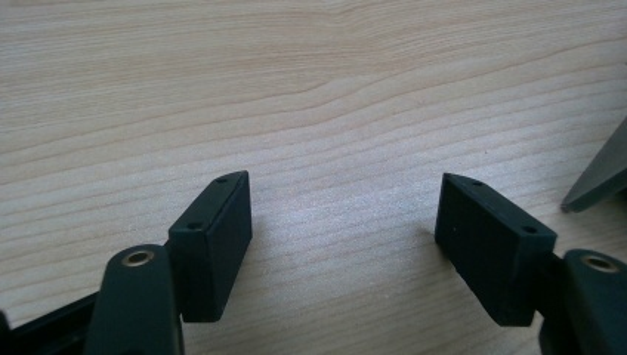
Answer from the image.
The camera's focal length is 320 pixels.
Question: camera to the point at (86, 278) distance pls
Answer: ~0.101 m

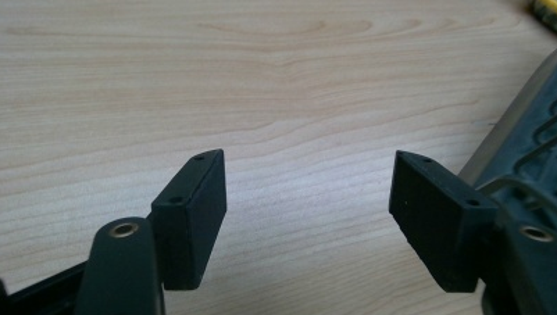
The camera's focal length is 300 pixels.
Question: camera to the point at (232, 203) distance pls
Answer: ~0.152 m

